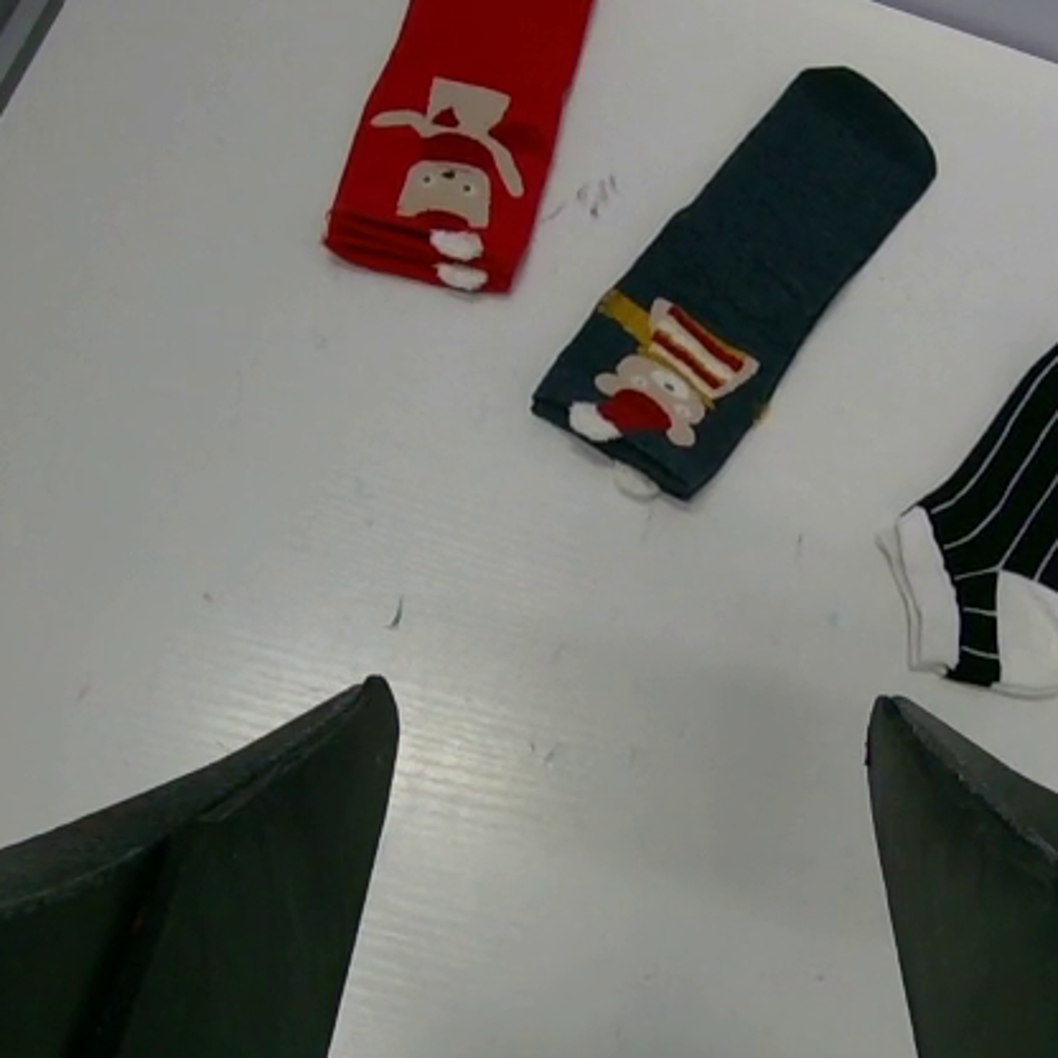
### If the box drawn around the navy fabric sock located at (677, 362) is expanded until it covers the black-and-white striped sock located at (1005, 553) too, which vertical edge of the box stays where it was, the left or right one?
Left

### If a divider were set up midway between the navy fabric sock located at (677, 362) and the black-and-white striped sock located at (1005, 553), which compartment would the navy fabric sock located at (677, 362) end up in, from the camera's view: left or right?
Left

